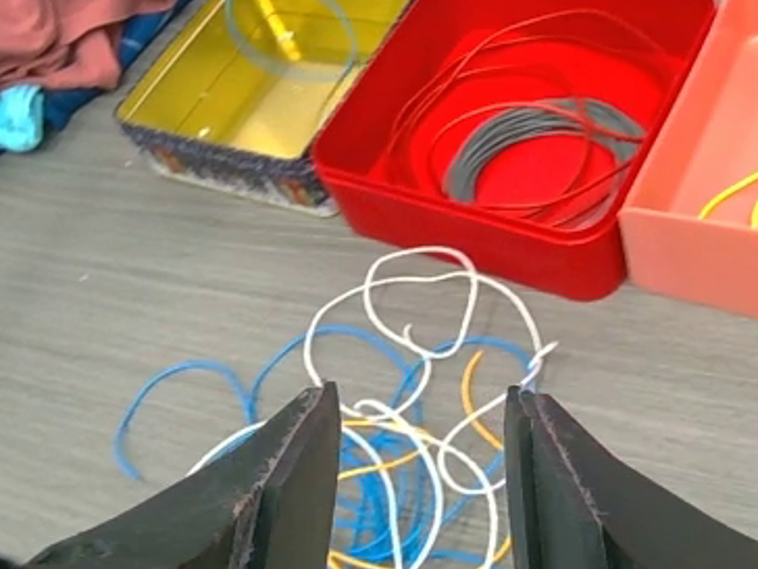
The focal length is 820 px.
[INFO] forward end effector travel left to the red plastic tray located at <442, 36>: 41 cm.
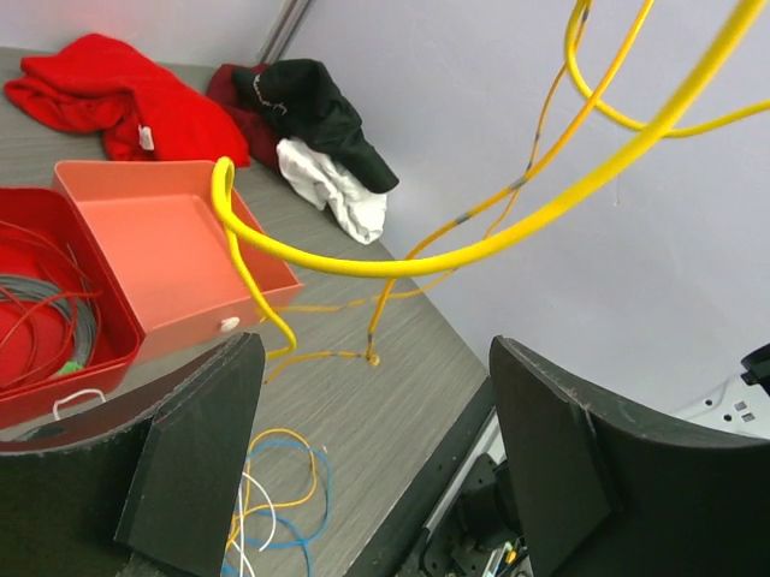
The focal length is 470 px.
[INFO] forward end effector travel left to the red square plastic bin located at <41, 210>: 25 cm.
